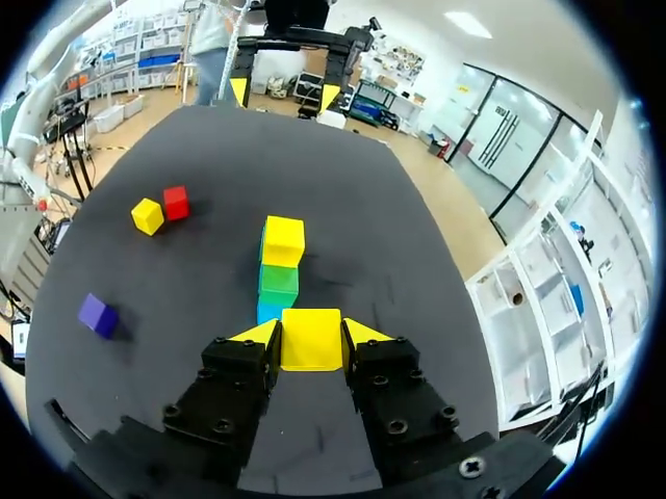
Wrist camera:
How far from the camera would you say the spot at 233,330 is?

~19.0 centimetres.

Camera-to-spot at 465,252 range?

~184.3 centimetres.

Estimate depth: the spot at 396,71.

~312.8 centimetres.

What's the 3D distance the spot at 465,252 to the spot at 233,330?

~226.3 centimetres.

